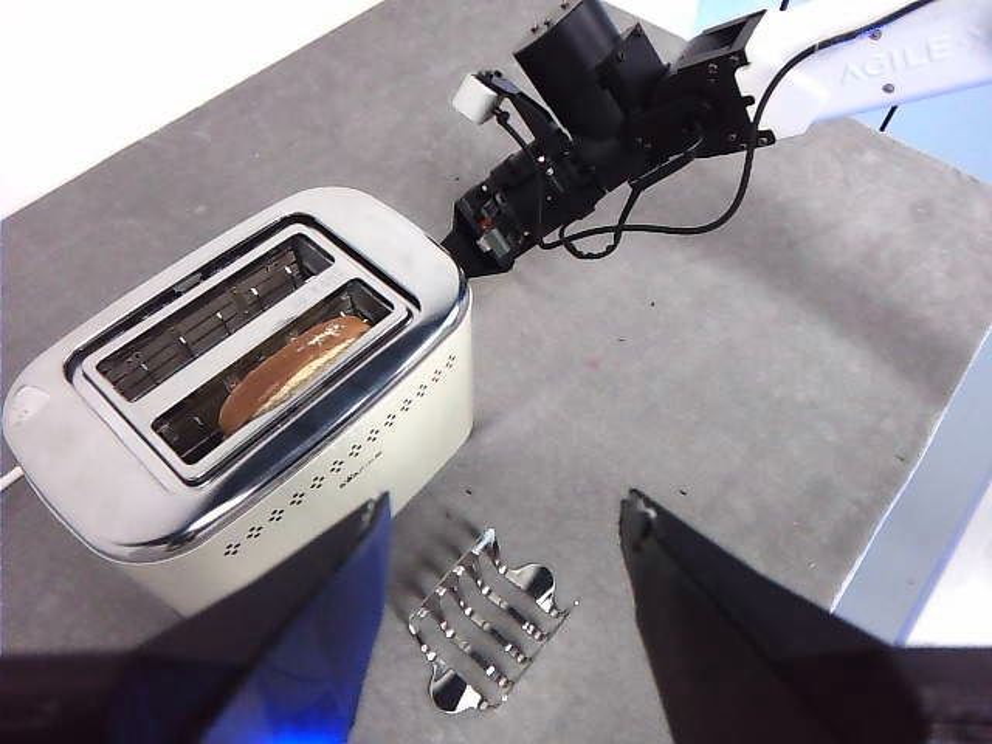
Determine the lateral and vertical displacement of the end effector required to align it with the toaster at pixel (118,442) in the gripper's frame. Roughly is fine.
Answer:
The gripper should go 0.20 metres to the left and 0.09 metres down.
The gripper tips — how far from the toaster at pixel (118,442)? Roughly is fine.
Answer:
Around 0.31 metres to the toaster.
